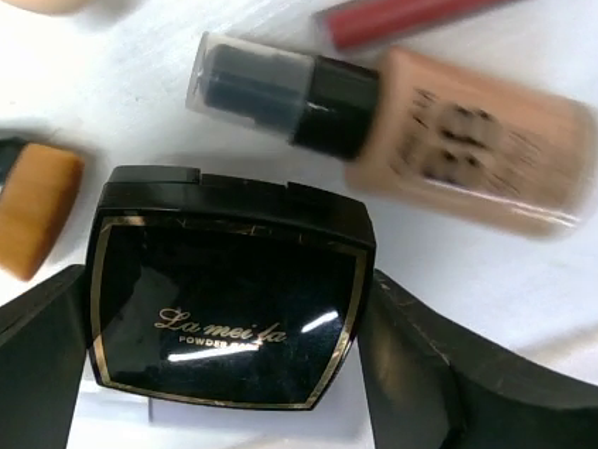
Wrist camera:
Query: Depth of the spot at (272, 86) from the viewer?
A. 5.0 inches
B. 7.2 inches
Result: A
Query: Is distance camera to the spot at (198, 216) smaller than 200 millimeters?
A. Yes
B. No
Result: A
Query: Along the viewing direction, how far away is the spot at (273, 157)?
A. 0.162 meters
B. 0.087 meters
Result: A
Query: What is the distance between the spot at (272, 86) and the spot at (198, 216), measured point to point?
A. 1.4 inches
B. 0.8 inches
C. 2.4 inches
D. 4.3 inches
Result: A
